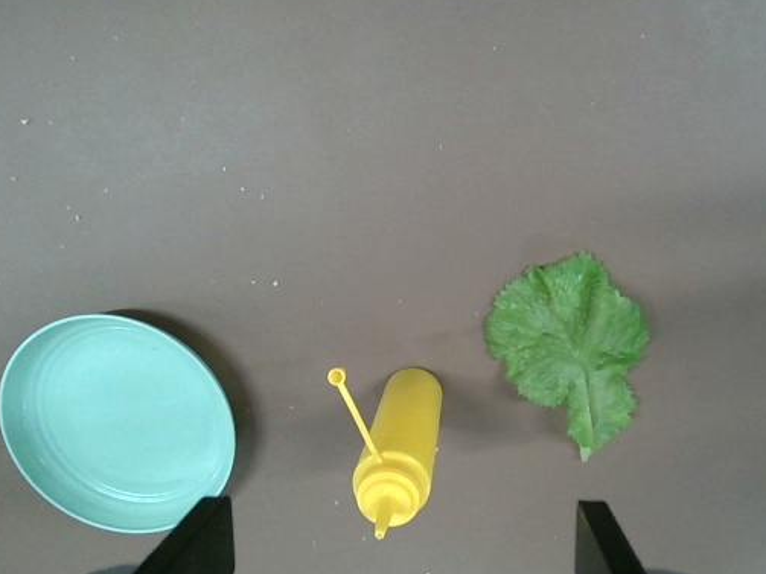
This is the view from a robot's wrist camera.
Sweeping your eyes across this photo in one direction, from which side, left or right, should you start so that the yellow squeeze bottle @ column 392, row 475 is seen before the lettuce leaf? left
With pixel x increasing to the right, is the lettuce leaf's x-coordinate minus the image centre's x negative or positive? positive
